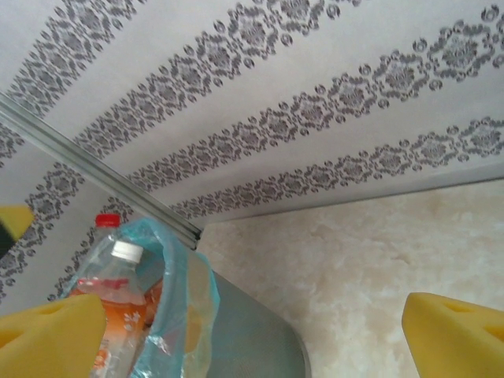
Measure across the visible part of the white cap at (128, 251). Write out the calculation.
True span ≈ 3.1 cm
Endpoints: (113, 246), (141, 256)
Span in pixels = √((141 - 113)² + (256 - 246)²) = 30 px
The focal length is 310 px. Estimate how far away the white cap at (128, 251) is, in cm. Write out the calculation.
Depth = focal length × true span / span in pixels = 310 × 3.1 / 30 = 32.0 cm
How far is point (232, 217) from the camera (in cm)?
76.2
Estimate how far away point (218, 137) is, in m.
0.533
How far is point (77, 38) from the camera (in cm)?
43.6
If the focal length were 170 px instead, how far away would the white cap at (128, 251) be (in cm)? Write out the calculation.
Depth = focal length × true span / span in pixels = 170 × 3.1 / 30 = 17.6 cm
